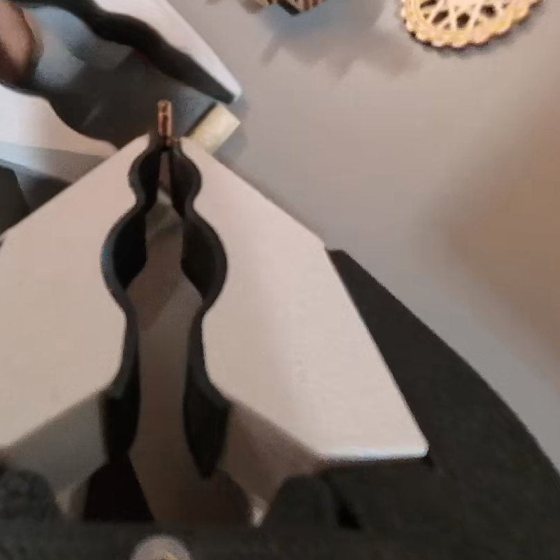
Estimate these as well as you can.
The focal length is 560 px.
In the depth comparison of the spot at pixel [247, 441] and the spot at pixel [409, 253], the closer one is the spot at pixel [247, 441].
The segment joining the spot at pixel [544, 6] and the spot at pixel [34, 452] has a length of 0.150 m.
The z-distance from the camera to the spot at pixel [138, 36] is 0.161 m.
When the spot at pixel [544, 6] and the spot at pixel [15, 285] are compared by camera distance, the farther is the spot at pixel [544, 6].
Looking through the camera, the spot at pixel [34, 452] is about 0.064 m away.
Measured in 3D, the distance from the spot at pixel [15, 285] to the spot at pixel [247, 441] is 0.041 m.
